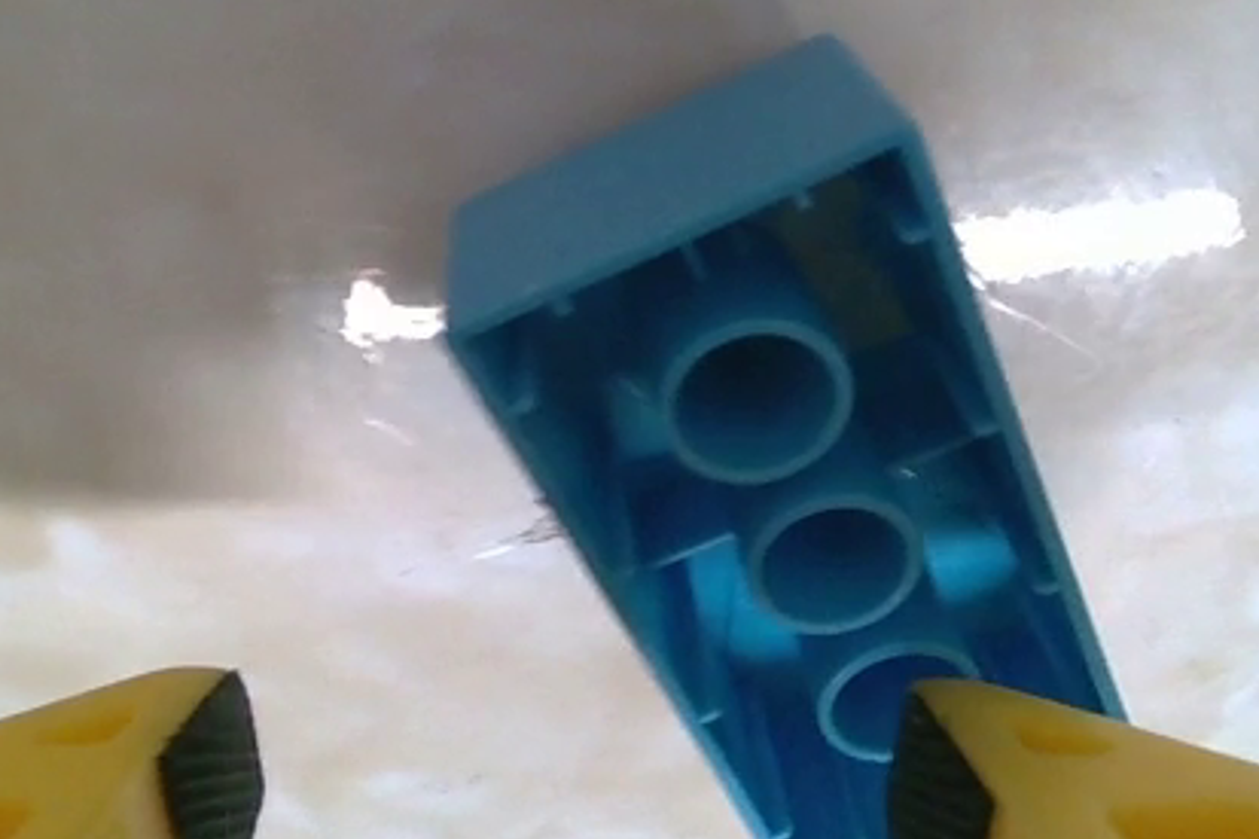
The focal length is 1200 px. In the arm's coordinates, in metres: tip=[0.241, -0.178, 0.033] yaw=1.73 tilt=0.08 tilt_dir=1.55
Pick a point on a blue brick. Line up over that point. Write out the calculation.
Blue brick: at (714, 327)
Going straight down, the gripper lands at: (552, 549)
Gap right in the image ≈ 0.009 m
Gap up in the image ≈ 0.036 m
Image right, in the arm's axes = (cos(yaw), sin(yaw)) = (cos(1.73), sin(1.73)) = (-0.159, 0.987)
Image up, in the arm's axes = (-sin(yaw), cos(yaw)) = (-0.987, -0.159)
Move = gap right · image right + gap up · image up = 0.009 · (-0.159, 0.987) + 0.036 · (-0.987, -0.159) = (-0.037, 0.003) m
Goal = tip + move = (0.241, -0.178) + (-0.037, 0.003) = (0.204, -0.175) m
Length of the move = √((-0.037)² + 0.003²) = 0.037 m
Already lined up (within 0.02 m)? 0.037 ≥ 0.02, so no
